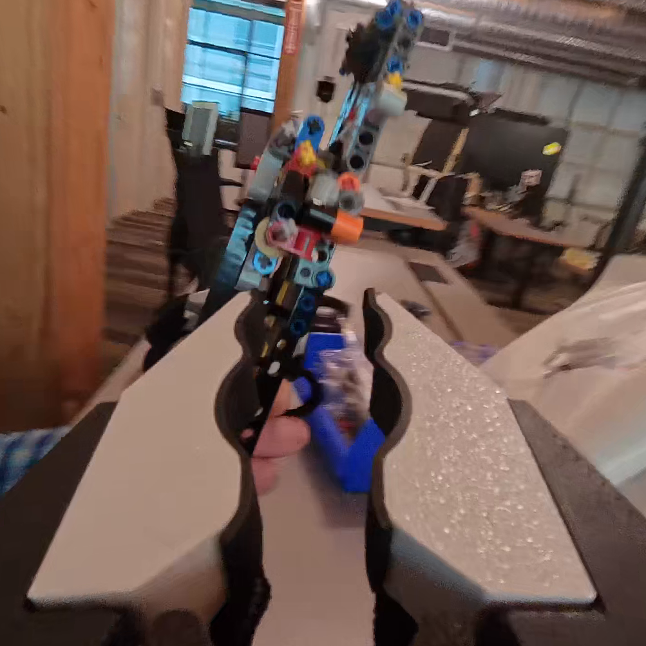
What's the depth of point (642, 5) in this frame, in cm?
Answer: ~457.4 cm
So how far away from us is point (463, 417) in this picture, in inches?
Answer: ~3.5 in
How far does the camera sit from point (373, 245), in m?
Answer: ~1.996 m
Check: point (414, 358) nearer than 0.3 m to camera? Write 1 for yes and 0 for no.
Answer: 1
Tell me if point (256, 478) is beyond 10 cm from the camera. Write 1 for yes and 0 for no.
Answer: 1
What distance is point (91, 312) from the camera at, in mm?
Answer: ~914 mm
